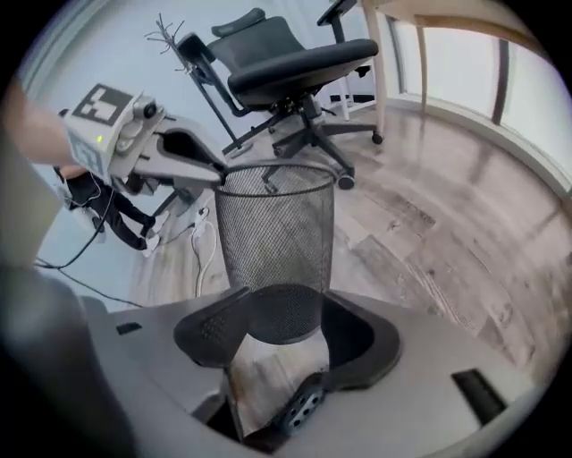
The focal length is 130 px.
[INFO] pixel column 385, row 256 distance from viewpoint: 12.4 in
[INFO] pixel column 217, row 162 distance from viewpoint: 5.7 in
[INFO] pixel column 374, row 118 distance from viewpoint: 30.5 in
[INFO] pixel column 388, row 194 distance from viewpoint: 16.2 in
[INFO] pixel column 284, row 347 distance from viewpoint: 11.1 in
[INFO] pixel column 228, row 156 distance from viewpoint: 57.2 in
